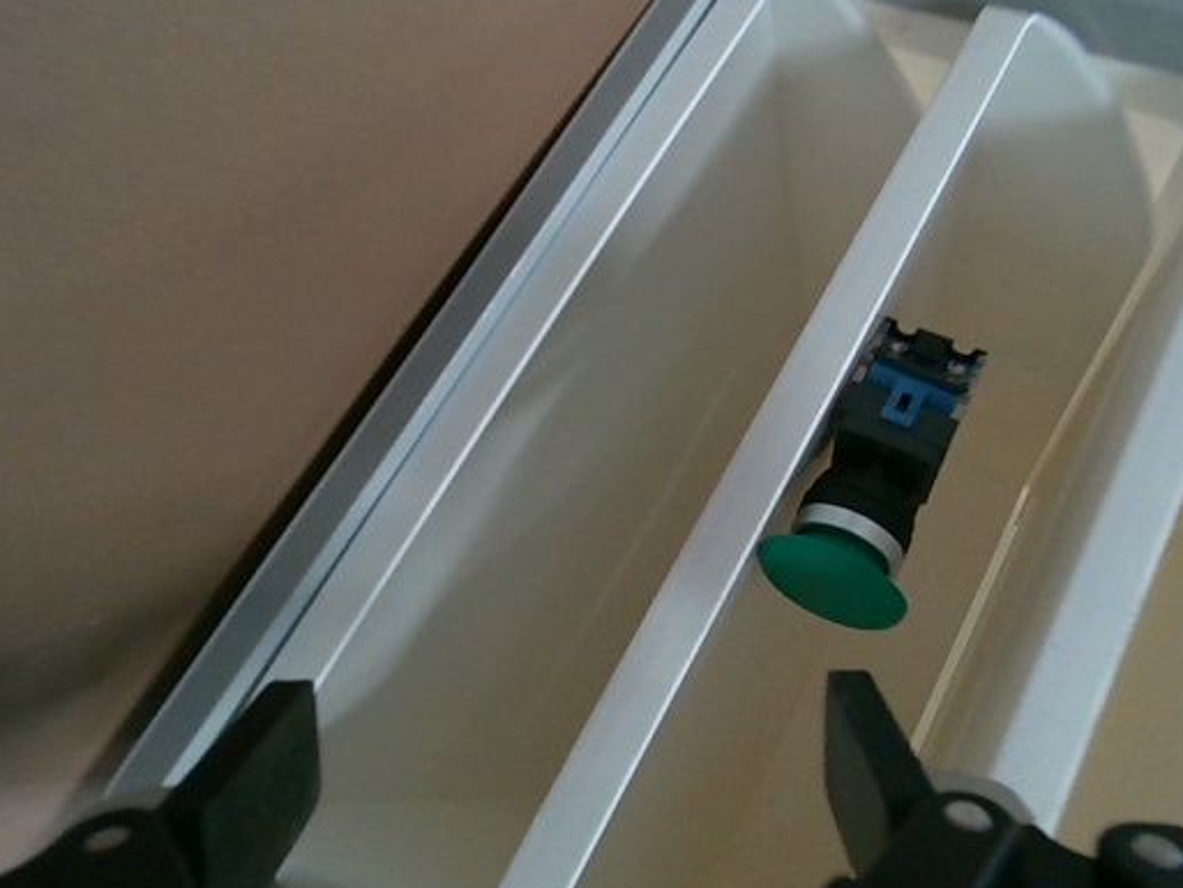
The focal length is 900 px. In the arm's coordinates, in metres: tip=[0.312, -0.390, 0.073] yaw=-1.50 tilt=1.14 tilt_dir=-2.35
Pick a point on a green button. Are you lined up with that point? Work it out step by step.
Green button: at (865, 490)
Going straight down, the gripper lands at: (576, 698)
Error right in the image ≈ 0.068 m
Error up in the image ≈ 0.003 m
Image right, in the arm's axes = (cos(yaw), sin(yaw)) = (cos(-1.50), sin(-1.50)) = (0.071, -0.997)
Image up, in the arm's axes = (-sin(yaw), cos(yaw)) = (0.997, 0.071)
Move = error right · image right + error up · image up = 0.068 · (0.071, -0.997) + 0.003 · (0.997, 0.071) = (0.008, -0.068) m
New position = tip + move = (0.312, -0.390) + (0.008, -0.068) = (0.320, -0.458) m
Length of the move = √(0.008² + (-0.068)²) = 0.068 m
Lined up (within 0.02 m)? 0.068 ≥ 0.02, so no
